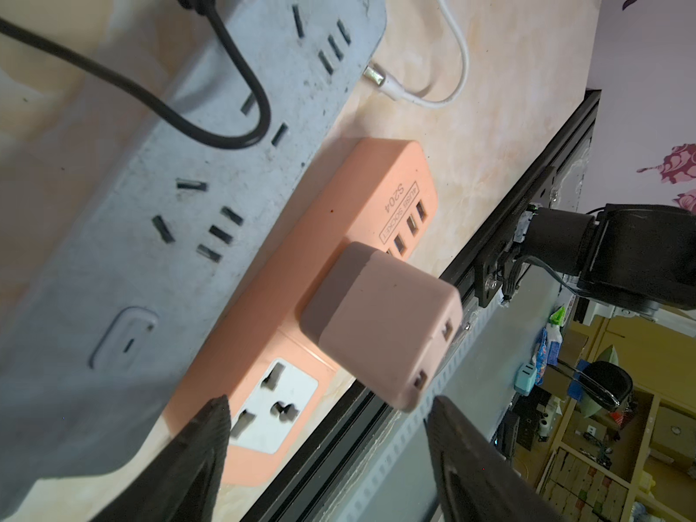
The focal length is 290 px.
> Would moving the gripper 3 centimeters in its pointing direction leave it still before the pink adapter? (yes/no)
no
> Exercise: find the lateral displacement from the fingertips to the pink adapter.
right: 2 centimeters
